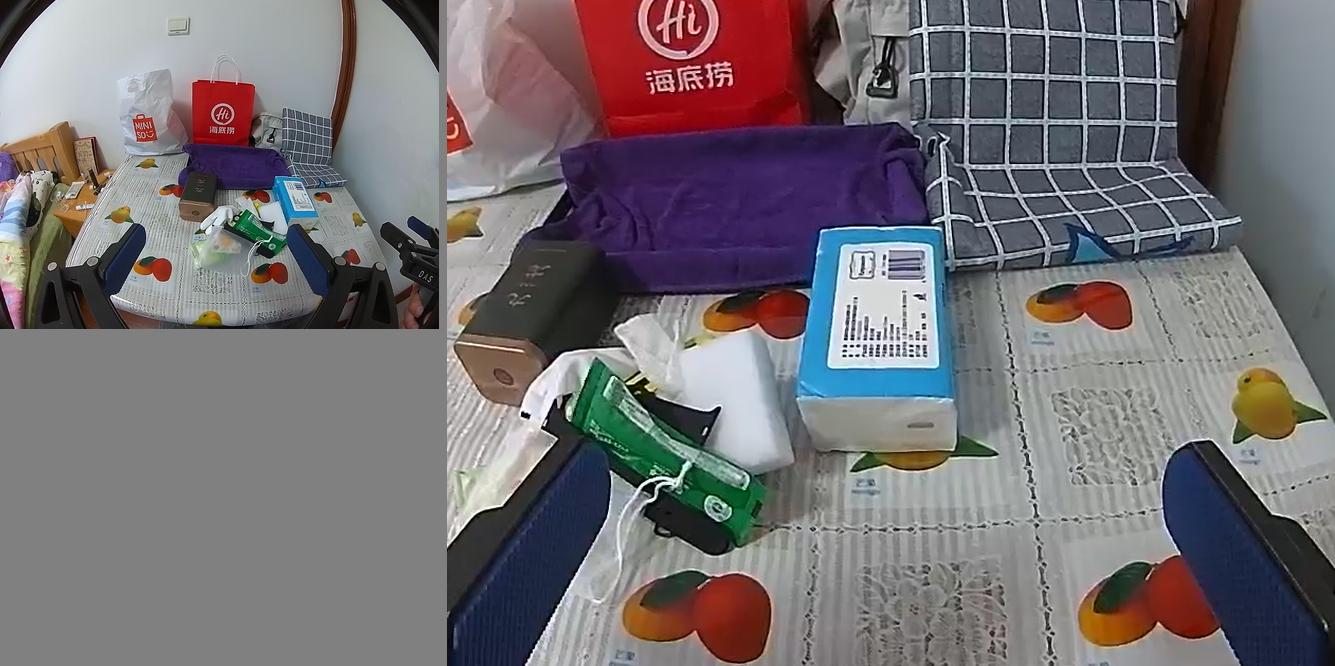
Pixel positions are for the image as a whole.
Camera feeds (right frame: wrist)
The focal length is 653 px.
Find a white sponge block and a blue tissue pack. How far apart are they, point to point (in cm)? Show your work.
White sponge block: at (743, 399), depth ≈ 35.2 cm
Blue tissue pack: at (878, 336), depth ≈ 38.5 cm
Offset across the image ≈ 8.2 cm
Depth offset = 38.5 - 35.2 = 3.3 cm
Total distance = √(offset across the image² + depth offset²) = √(8.2² + 3.3²) = 8.8 cm
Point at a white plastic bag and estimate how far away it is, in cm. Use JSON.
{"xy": [456, 76], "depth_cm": 52.8}
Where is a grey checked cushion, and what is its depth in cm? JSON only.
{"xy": [1053, 86], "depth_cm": 59.0}
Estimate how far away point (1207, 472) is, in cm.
9.2
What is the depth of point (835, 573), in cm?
32.3
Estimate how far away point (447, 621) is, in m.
0.057
